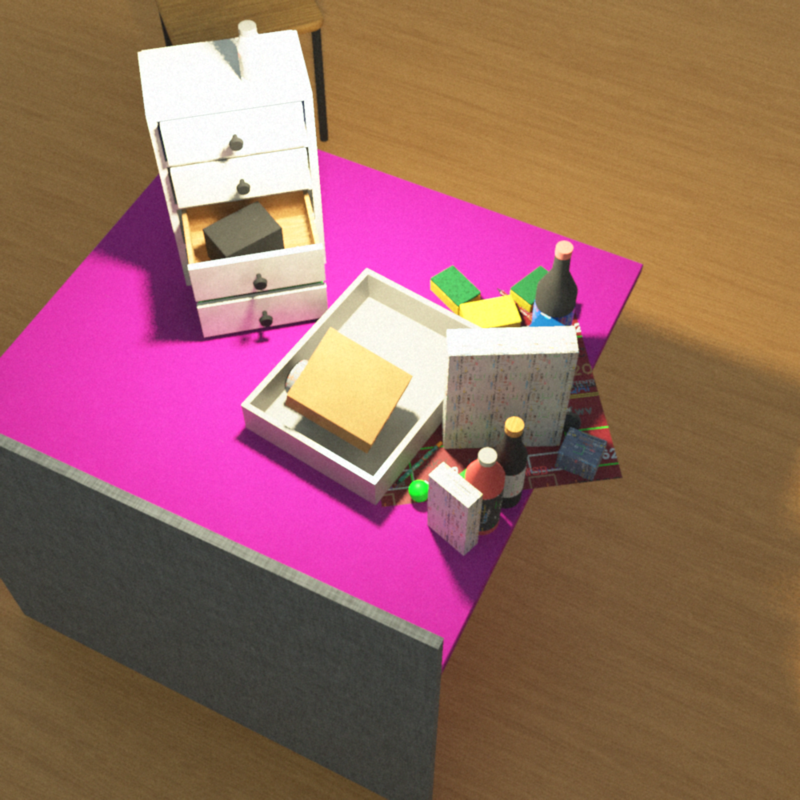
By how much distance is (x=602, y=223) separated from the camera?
3.50m

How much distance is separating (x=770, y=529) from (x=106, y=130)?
93.77 inches

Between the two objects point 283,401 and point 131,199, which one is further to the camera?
point 131,199

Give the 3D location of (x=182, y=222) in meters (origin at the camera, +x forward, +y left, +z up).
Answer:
(2.312, 0.437, 0.357)

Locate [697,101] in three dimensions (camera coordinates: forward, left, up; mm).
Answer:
(3807, -981, 986)

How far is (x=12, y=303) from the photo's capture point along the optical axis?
130.95 inches

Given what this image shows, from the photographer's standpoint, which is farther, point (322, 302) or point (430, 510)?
point (322, 302)

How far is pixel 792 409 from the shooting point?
3.11m

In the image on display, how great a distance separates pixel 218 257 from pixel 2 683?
119.8 cm

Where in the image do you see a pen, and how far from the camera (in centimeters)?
[419,462], 212.6 centimeters

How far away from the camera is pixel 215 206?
2247 mm

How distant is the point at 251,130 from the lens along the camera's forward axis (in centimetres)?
206.5

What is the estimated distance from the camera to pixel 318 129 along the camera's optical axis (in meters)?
3.74

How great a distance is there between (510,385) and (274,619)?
1.864 feet

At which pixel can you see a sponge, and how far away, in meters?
[454, 289], 2.324 meters

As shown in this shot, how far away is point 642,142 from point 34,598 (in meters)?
2.32

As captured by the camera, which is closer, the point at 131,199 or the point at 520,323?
the point at 520,323

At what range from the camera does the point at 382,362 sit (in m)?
2.10

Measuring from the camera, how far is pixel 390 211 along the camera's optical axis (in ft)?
8.19
